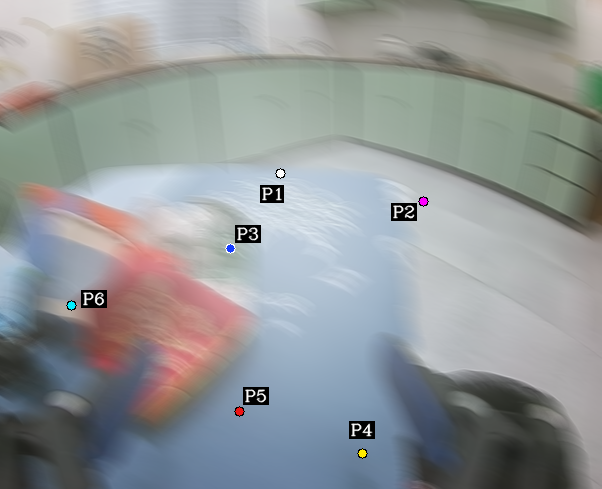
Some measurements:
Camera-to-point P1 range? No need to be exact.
47 cm
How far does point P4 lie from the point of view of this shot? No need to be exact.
13 cm
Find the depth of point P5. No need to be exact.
15 cm
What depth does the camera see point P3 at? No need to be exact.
25 cm
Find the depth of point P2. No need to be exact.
158 cm
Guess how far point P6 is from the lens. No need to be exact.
16 cm
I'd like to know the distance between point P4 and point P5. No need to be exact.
7 cm
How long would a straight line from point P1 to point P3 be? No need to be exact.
25 cm
